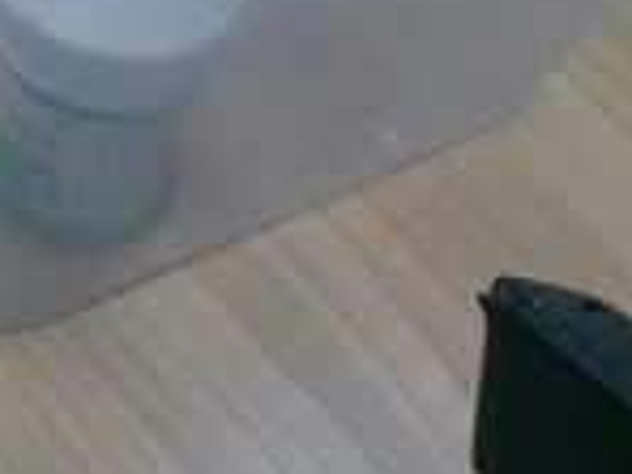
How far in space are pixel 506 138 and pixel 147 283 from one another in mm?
97

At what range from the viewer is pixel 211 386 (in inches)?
6.68

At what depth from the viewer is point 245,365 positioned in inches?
6.88

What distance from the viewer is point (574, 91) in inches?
9.72

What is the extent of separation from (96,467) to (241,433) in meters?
0.03

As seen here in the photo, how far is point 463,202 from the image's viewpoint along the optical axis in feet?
0.70

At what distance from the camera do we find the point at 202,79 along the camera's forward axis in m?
0.14

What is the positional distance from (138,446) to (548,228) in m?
0.11

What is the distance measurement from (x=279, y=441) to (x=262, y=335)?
0.071 feet

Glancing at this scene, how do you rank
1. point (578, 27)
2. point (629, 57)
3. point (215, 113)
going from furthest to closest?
point (629, 57)
point (578, 27)
point (215, 113)

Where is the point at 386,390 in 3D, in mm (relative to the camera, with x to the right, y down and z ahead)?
(13, 30, 182)

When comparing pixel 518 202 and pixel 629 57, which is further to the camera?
pixel 629 57

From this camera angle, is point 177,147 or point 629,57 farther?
point 629,57

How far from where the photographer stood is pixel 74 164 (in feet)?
0.47

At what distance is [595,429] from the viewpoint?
0.08 metres

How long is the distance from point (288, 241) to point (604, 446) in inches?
4.55

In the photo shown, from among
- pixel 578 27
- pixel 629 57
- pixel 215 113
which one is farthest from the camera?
pixel 629 57

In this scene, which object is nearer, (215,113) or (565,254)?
(215,113)

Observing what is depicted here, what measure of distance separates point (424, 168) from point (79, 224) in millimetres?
89

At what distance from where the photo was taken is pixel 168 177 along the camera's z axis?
15.7 cm

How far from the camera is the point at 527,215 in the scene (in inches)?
8.62

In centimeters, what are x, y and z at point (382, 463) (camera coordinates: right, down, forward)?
(1.1, 4.1, 17.3)

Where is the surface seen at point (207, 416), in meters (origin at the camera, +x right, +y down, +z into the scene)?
(-0.020, 0.032, 0.166)
